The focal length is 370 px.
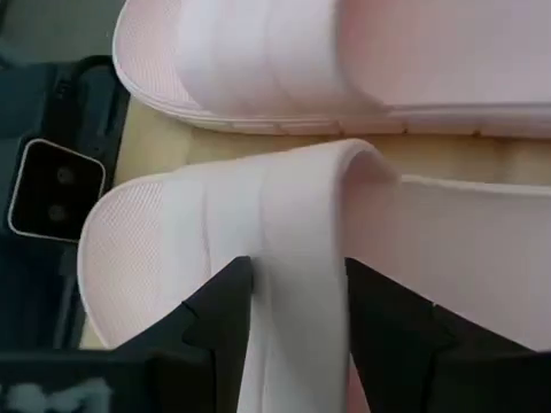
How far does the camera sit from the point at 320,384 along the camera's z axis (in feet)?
0.318

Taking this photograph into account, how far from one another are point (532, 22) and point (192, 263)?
0.457 feet

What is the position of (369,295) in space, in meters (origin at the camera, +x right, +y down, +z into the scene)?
(0.020, 0.020, 0.083)

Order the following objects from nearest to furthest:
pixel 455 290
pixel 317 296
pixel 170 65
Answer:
1. pixel 317 296
2. pixel 455 290
3. pixel 170 65

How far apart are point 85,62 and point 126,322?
0.466 feet

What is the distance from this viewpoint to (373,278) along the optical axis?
90mm

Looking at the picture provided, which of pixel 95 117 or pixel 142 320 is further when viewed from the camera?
pixel 95 117

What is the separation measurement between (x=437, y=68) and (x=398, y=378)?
0.332ft

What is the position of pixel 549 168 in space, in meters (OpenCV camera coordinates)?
(0.093, -0.013, 0.131)

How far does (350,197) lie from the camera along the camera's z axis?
13.0 cm

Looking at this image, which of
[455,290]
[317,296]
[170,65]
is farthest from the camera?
[170,65]

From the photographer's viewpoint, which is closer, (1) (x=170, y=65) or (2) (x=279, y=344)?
(2) (x=279, y=344)

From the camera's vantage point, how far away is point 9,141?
157mm

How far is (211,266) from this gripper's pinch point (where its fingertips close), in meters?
0.030

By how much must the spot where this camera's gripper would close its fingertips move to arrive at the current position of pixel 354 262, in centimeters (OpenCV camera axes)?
(1.6, -0.5, -0.9)

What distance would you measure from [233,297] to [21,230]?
128 millimetres

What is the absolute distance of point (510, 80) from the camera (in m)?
0.120

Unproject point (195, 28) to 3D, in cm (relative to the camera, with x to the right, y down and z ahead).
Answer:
(-3.0, -6.6, 13.8)

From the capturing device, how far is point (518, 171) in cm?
13.3

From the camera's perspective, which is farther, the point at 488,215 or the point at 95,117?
the point at 95,117

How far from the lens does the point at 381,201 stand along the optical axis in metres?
0.135

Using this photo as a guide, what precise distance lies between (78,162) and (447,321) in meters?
0.173

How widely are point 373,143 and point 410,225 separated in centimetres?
3.7

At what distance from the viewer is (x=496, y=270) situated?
0.123 metres

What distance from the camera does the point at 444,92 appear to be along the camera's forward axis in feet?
0.406

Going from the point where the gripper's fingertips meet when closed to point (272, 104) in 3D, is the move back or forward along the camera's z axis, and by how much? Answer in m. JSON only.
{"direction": "forward", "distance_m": 0.031}

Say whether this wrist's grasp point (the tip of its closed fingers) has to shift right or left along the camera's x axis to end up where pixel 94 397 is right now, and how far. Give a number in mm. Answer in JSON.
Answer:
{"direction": "left", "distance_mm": 22}
